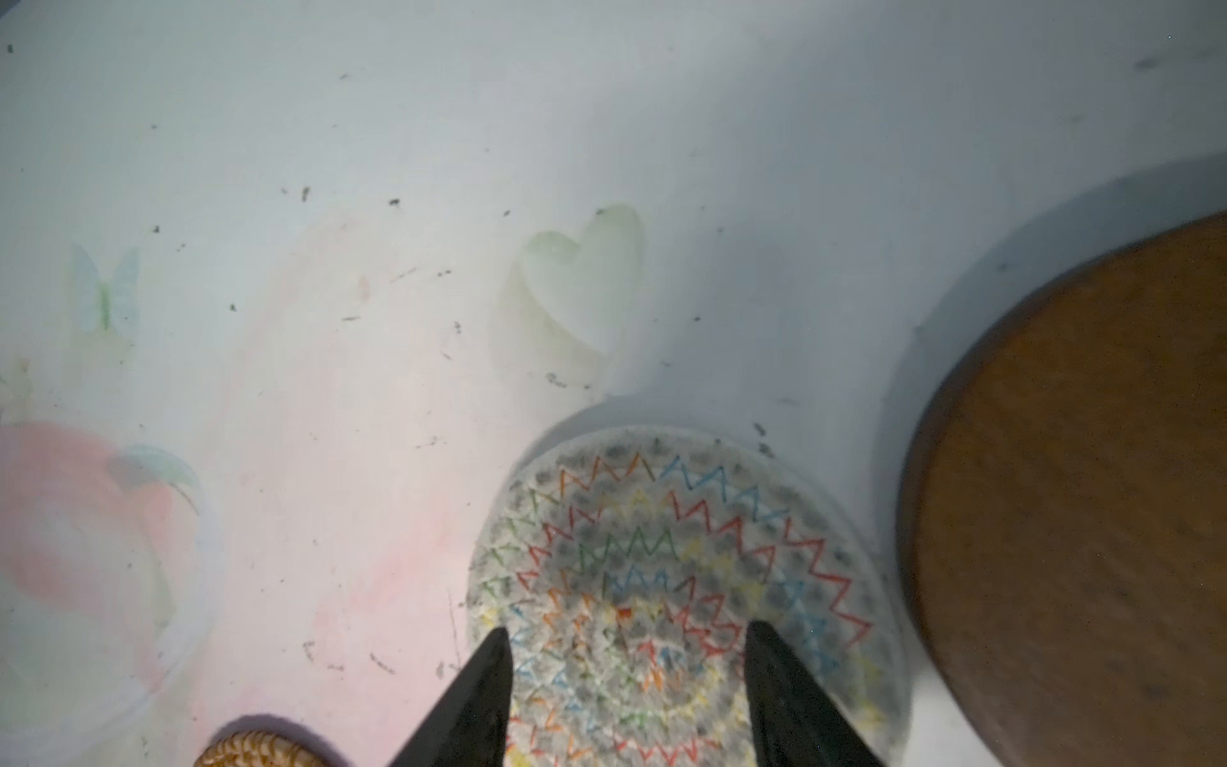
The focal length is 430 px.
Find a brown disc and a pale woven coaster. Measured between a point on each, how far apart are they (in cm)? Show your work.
Brown disc: pixel (1075, 497), depth ≈ 7.8 cm
Pale woven coaster: pixel (663, 583), depth ≈ 10.6 cm
Difference across the image ≈ 7.6 cm
Depth difference = 10.6 − 7.8 = 2.8 cm
Total distance = √(difference across the image² + depth difference²) = √(7.6² + 2.8²) = 8.1 cm
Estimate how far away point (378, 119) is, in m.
0.125
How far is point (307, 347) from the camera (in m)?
0.138
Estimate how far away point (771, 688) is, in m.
0.076
